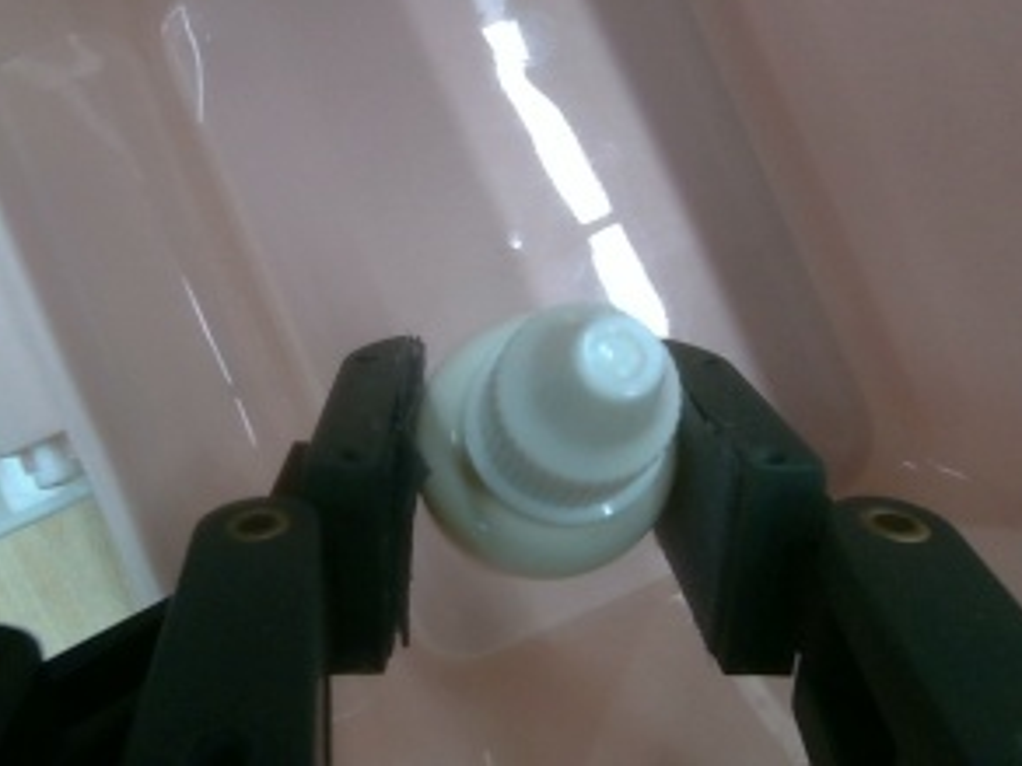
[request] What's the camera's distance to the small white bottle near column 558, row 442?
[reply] It's roughly 75 millimeters from the lens.
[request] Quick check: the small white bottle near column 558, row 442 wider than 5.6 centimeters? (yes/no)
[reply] No
